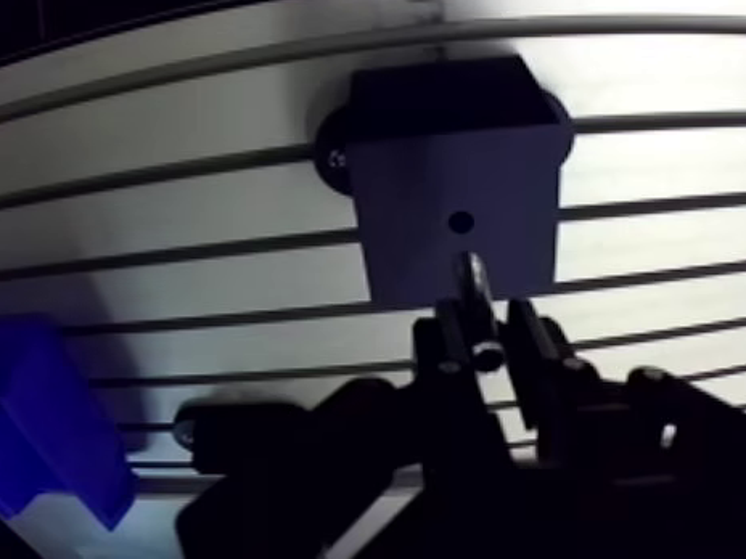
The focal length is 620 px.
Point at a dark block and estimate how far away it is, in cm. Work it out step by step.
Location: (459, 127)
Endpoints: (352, 192), (559, 171)
Span in pixels = sqrt((559 - 352)**2 + (192 - 171)**2) = 208 px
Real span ~ 7.3 cm
Depth = focal length * real span / span in pixels = 620 * 7.3 / 208 = 21.8 cm
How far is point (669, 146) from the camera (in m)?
0.277
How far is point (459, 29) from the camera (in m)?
0.249
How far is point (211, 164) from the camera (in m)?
0.293
